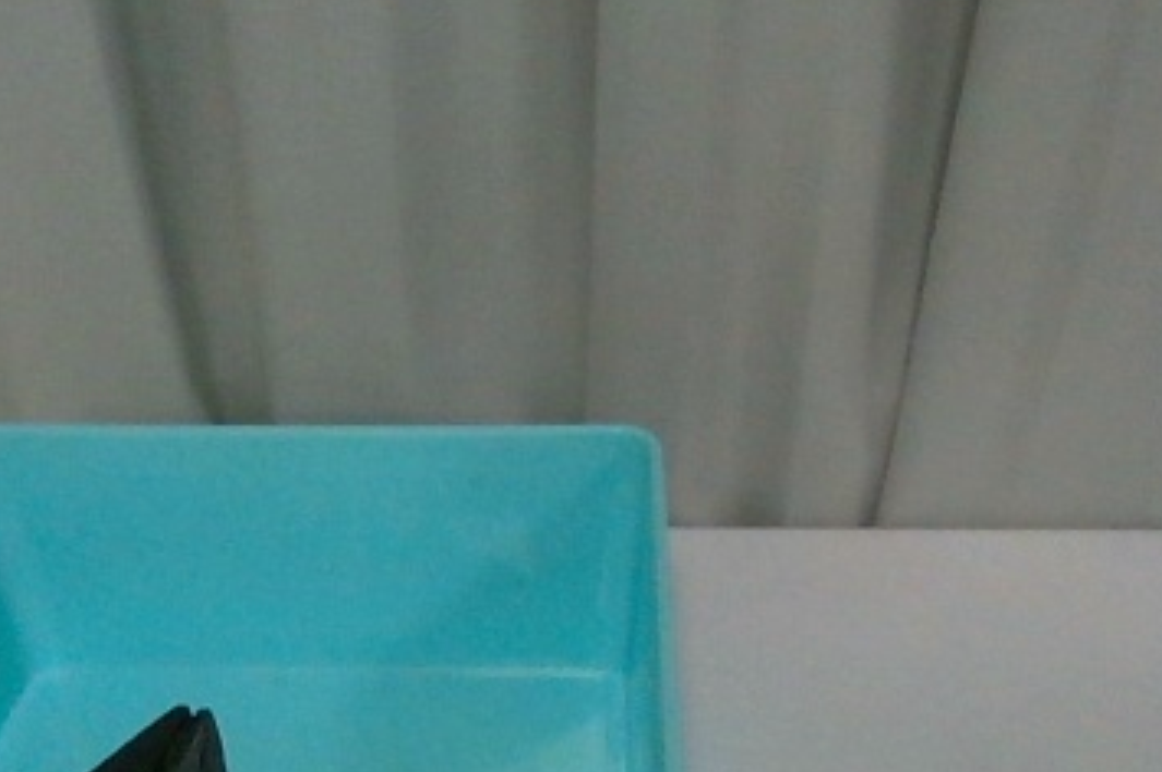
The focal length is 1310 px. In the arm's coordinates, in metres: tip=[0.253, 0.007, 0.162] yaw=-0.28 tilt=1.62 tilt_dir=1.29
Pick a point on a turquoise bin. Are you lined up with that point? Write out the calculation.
Turquoise bin: at (319, 626)
Going straight down, the gripper lands: below the image
Offset right in the image ~ -0.109 m
Offset up in the image ~ 0.317 m
Image right, in the arm's axes = (cos(yaw), sin(yaw)) = (cos(-0.28), sin(-0.28)) = (0.961, -0.276)
Image up, in the arm's axes = (-sin(yaw), cos(yaw)) = (0.276, 0.961)
Move = offset right * image right + offset up * image up = -0.109 * (0.961, -0.276) + 0.317 * (0.276, 0.961) = (-0.017, 0.335) m
Goal = tip + move = (0.253, 0.007) + (-0.017, 0.335) = (0.236, 0.342) m
Length of the move = sqrt((-0.017)**2 + 0.335**2) = 0.335 m
Lined up (within 0.02 m)? 0.335 >= 0.02, so no
